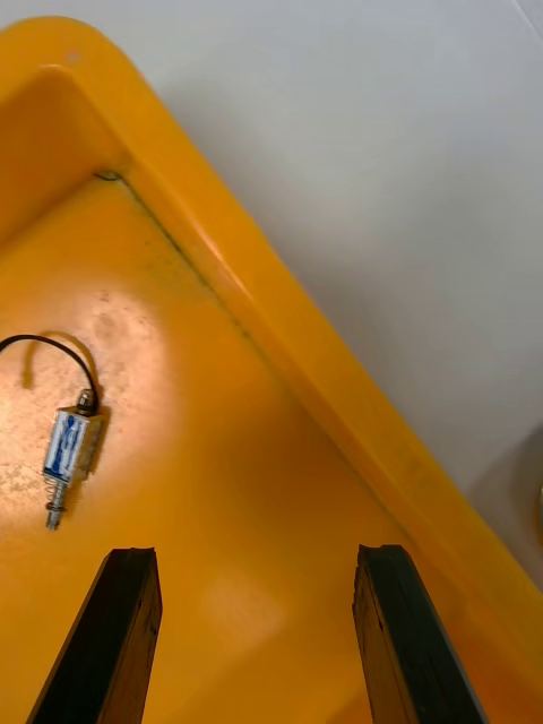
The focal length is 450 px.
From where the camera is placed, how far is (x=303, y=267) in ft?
0.682

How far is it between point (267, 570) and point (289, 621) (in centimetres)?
2.8

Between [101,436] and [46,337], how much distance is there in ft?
0.165

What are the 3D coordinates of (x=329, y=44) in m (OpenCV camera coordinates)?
(0.032, -0.142, 0.204)

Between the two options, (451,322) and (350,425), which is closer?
(350,425)

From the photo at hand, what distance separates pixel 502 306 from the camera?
21.6 centimetres

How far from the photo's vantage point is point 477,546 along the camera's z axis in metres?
0.149

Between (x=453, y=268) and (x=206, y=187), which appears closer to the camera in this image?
(x=206, y=187)

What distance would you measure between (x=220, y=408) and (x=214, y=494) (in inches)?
1.59

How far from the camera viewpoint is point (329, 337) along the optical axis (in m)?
0.140

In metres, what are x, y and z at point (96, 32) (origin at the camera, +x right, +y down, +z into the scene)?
(-0.048, -0.094, 0.129)

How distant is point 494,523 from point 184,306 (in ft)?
0.612

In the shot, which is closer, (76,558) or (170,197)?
(170,197)

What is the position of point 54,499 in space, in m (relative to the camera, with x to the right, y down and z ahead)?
(-0.090, 0.065, 0.192)

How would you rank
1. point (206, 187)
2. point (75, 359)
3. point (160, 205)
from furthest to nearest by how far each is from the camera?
point (75, 359) → point (160, 205) → point (206, 187)

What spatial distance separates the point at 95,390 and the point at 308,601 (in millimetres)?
142

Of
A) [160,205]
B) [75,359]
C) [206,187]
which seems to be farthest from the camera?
[75,359]

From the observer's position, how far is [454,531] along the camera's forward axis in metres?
0.148

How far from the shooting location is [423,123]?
209mm

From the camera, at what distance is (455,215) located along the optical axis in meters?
0.212

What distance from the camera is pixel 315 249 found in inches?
8.18

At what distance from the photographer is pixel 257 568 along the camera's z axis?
0.210m

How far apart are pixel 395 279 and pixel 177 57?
0.143m
